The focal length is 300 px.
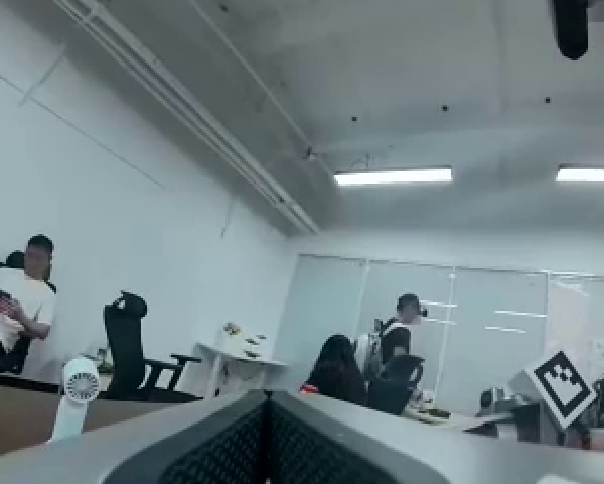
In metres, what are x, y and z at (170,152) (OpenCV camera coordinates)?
(-1.366, -0.951, 2.906)

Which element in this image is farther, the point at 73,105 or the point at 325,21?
the point at 325,21

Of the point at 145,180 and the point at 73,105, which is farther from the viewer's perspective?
the point at 145,180

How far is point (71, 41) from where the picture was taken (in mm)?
1865

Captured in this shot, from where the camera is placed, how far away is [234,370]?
3.478m

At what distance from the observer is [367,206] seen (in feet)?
14.756

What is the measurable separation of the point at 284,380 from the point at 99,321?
247.0cm

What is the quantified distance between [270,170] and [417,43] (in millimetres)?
2337

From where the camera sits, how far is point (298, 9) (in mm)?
2419

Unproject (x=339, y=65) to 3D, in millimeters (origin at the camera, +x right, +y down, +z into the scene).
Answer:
(422, -1859, 2948)

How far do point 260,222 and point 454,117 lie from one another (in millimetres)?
2805

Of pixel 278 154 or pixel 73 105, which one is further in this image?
pixel 278 154

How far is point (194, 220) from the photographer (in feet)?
10.576

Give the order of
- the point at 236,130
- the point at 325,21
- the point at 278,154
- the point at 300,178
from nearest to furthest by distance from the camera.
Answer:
the point at 325,21, the point at 236,130, the point at 278,154, the point at 300,178

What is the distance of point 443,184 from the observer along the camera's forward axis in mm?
4063

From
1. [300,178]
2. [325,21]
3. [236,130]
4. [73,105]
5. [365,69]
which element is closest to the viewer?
[73,105]

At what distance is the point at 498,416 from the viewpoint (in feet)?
0.737

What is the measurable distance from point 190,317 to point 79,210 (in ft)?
5.449

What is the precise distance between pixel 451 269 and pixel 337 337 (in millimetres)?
2282

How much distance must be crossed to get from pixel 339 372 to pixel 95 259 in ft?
7.116

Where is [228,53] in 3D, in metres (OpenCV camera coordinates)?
(-0.764, -2.070, 2.928)

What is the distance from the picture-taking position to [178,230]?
9.915ft

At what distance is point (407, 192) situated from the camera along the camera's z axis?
4.295 metres
